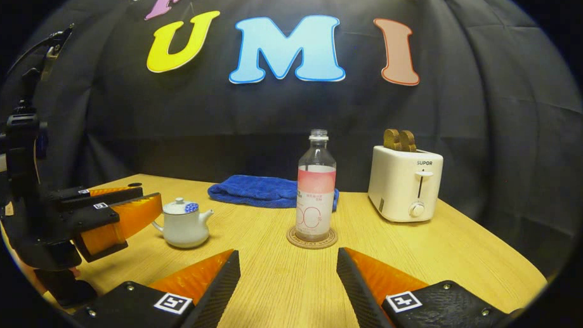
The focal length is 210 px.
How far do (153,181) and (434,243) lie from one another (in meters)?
0.823

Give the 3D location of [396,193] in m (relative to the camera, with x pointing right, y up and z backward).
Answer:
(0.207, -0.064, -0.355)

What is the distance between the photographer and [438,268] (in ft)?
0.649

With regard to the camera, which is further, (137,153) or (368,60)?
(137,153)

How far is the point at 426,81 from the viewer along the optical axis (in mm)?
534

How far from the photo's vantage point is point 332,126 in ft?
1.873

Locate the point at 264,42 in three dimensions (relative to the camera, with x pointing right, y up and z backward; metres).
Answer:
(-0.086, 0.449, -0.539)

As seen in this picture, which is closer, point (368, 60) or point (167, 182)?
point (368, 60)

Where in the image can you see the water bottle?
(315, 186)

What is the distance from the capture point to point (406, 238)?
0.299 meters

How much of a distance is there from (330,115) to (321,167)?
333 mm

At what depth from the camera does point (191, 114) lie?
582mm

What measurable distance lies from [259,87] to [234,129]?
16.5 centimetres

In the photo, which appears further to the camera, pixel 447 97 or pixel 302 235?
pixel 447 97

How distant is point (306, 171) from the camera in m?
0.291

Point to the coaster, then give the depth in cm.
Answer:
[311,238], 30.1 cm

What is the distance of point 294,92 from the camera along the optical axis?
558 millimetres

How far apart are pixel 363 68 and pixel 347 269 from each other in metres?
0.631

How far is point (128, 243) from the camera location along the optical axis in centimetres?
22.7
